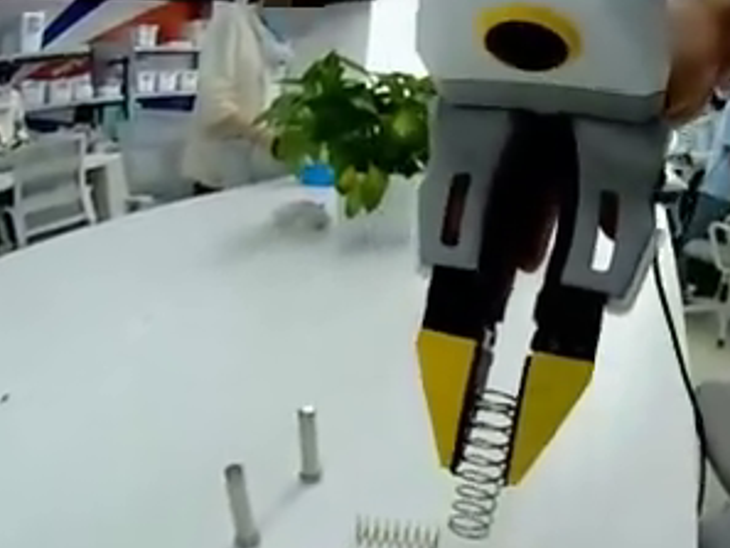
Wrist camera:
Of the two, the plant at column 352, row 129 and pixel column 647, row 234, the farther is the plant at column 352, row 129.
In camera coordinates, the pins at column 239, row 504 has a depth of twenty-seven centimetres.
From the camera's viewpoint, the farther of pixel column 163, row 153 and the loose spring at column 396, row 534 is pixel column 163, row 153.
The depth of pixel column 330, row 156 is eighty-three centimetres.
